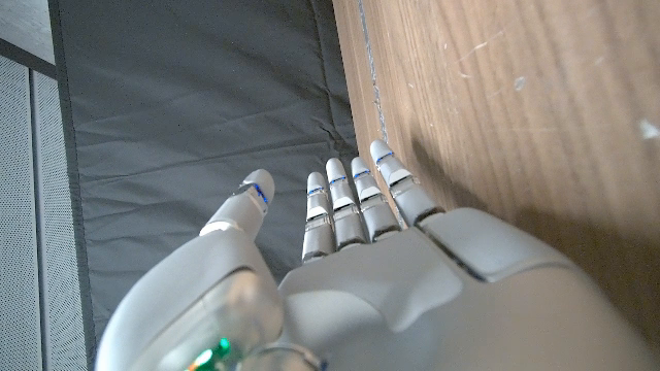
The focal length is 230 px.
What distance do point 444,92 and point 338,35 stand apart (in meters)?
0.52

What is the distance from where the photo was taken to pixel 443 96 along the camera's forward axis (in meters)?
0.14

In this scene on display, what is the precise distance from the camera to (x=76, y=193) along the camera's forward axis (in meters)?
0.66

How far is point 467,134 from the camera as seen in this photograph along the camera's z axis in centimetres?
11.9

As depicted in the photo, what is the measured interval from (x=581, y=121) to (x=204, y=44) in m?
0.77

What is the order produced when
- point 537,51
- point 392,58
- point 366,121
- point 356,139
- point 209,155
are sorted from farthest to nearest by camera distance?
1. point 209,155
2. point 356,139
3. point 366,121
4. point 392,58
5. point 537,51

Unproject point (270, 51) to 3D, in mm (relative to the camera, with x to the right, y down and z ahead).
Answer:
(-143, -339, 603)

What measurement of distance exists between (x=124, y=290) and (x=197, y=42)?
2.181 ft

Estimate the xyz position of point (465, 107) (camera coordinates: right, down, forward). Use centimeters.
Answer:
(7.2, -3.9, 11.7)

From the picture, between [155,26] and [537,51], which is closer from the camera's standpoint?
[537,51]

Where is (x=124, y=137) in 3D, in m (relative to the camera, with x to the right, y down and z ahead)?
(-0.568, -0.140, 0.650)

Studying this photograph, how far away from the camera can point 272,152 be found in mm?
595

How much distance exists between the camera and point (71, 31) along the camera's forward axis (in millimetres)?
673

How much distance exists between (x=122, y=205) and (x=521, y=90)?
0.86 m

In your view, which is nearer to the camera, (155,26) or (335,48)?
(335,48)

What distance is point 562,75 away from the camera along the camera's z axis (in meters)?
0.07

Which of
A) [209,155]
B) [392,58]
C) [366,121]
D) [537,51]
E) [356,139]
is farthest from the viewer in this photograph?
[209,155]

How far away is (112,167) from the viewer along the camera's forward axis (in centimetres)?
65.3

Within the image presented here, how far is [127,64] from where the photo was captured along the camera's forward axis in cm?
65.2

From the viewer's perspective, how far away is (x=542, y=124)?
0.253 ft

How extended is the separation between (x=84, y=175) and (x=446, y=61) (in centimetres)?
93.2

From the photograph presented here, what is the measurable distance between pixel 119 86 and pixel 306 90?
54.5cm

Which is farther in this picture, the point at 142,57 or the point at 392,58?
the point at 142,57
